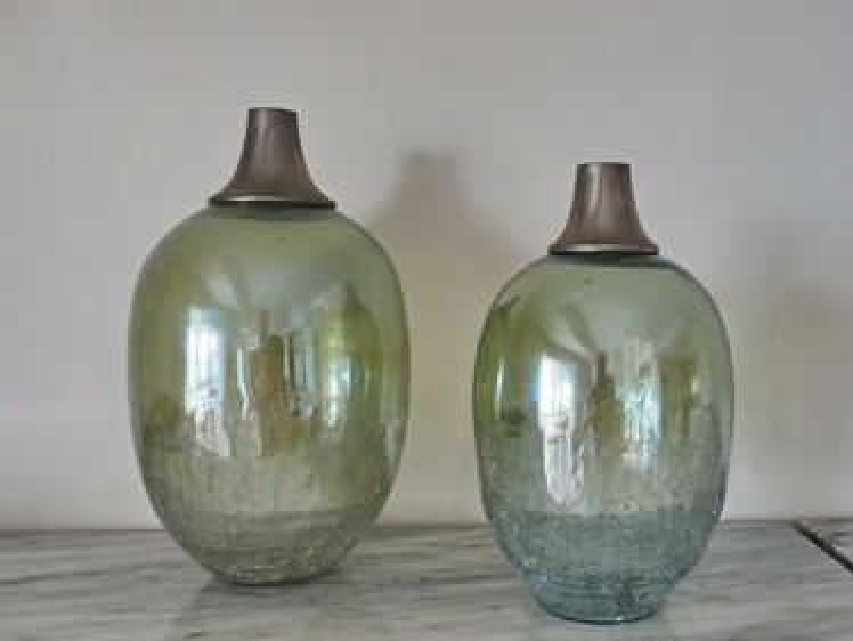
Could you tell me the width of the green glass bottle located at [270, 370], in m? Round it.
My estimate is 0.21 meters.
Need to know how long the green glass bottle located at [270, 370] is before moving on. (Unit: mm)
Maybe 354 millimeters.
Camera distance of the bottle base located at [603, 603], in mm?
Maybe 1135 millimeters.
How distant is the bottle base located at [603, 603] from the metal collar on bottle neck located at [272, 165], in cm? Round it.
Approximately 42 centimeters.
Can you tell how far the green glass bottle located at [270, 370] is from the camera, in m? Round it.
Maybe 1.16 meters.
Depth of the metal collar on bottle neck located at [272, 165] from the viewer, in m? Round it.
1.19 meters or so.
